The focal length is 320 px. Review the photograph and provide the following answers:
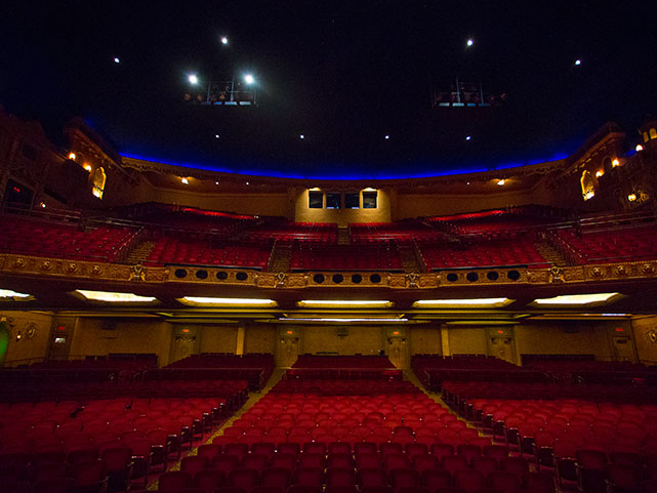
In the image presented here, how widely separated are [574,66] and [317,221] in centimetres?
1499

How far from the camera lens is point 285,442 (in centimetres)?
588

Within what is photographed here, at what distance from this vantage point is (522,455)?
5848mm

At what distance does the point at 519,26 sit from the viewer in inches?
393

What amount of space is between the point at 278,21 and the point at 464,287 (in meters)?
10.6

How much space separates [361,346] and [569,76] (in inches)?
607

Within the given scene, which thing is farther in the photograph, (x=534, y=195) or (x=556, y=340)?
(x=534, y=195)

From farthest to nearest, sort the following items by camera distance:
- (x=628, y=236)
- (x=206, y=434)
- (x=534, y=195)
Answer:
(x=534, y=195) → (x=628, y=236) → (x=206, y=434)

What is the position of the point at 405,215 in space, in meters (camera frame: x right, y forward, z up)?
(5.41, 22.16, 2.11)

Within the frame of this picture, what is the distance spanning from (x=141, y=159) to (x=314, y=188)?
10.2 meters

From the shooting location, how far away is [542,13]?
9528mm

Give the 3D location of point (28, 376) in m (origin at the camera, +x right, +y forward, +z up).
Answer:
(-10.15, 11.48, -4.44)

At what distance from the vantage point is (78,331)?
17.7 meters

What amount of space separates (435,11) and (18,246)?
49.7ft

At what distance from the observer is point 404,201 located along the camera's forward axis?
2236 cm

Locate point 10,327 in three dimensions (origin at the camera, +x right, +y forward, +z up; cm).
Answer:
(-1400, 1505, -361)

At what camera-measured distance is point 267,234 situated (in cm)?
1865

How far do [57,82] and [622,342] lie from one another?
28242 millimetres

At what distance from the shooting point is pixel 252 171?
20.9m

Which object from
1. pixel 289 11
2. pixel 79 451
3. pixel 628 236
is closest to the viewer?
pixel 79 451

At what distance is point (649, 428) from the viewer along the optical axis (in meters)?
6.05

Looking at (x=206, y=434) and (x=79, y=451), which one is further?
(x=206, y=434)

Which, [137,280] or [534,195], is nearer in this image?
[137,280]
